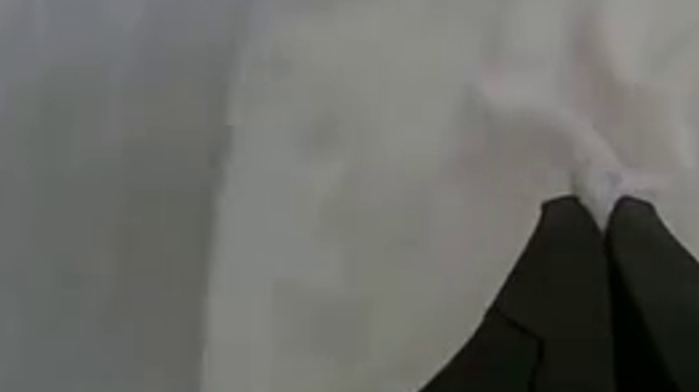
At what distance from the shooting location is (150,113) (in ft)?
0.47

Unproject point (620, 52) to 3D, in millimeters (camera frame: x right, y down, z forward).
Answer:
(45, -24, 139)

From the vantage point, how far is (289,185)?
14.2 centimetres

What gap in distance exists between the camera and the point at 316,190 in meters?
0.14

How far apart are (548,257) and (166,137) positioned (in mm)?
76

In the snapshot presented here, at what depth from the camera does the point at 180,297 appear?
143 millimetres

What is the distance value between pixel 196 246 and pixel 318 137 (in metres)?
0.03

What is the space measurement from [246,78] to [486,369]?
8.7 cm

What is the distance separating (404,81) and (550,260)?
0.203 feet

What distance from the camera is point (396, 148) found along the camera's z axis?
0.14 meters

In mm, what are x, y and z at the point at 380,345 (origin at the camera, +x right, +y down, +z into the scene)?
(6, 23, 142)

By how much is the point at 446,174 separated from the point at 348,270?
0.02 meters

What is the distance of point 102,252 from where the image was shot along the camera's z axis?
14.2 cm

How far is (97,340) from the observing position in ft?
0.47

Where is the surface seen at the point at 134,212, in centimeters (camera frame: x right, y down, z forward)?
(-3.2, 0.2, 14.2)

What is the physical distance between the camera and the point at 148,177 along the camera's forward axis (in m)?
0.14

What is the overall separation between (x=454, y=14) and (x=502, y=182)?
0.03m

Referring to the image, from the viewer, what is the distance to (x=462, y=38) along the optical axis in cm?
14.0
